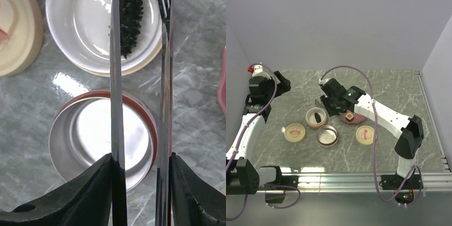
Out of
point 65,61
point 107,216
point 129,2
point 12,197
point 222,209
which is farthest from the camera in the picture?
point 12,197

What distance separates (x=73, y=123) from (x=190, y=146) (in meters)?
0.144

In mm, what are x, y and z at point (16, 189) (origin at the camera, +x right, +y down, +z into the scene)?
(-128, 103, 370)

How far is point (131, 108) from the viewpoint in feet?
0.851

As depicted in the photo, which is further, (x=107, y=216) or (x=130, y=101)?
(x=130, y=101)

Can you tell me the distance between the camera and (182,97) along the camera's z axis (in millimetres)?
301

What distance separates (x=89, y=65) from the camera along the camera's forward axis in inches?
10.26

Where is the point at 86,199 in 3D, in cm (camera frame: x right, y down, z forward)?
(-0.9, 2.9, 9.0)

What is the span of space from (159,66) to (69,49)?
0.331 feet

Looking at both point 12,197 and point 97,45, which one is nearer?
point 97,45

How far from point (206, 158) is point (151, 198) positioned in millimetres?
90

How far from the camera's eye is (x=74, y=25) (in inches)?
11.20

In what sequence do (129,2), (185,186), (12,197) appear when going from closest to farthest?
(185,186) < (129,2) < (12,197)

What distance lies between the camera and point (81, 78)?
320mm

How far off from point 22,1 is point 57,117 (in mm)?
129

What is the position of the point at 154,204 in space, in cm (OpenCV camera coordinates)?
(5.4, 12.0, 33.7)

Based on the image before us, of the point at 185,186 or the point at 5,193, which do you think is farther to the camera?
the point at 5,193

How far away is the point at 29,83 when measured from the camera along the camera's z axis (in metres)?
0.334

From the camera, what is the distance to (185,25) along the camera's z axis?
11.21 inches

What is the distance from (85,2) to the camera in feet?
0.927

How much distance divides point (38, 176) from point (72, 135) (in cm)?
8.4

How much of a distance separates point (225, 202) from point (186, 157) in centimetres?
24.7

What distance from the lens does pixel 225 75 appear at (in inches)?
10.43
